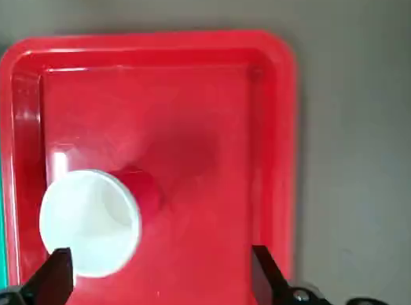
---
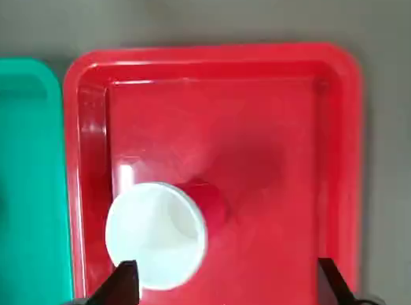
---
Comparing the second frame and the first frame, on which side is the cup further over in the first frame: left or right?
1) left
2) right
1

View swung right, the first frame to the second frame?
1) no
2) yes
1

